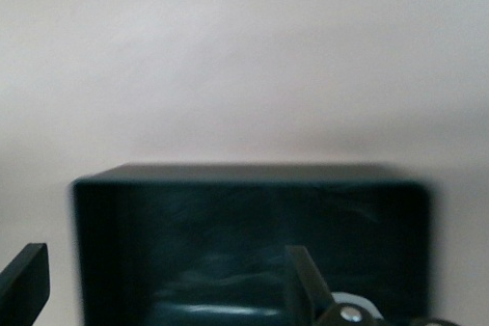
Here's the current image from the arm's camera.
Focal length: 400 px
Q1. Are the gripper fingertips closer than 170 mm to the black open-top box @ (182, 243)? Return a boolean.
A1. false

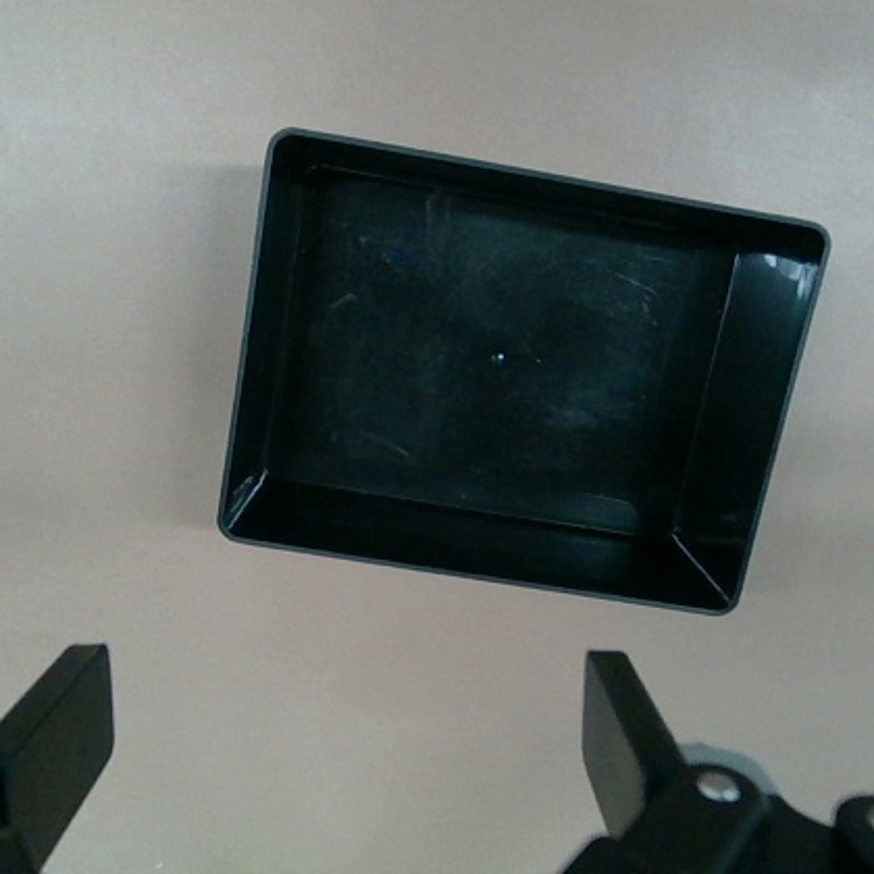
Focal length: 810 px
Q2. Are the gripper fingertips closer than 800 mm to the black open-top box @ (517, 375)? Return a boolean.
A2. true

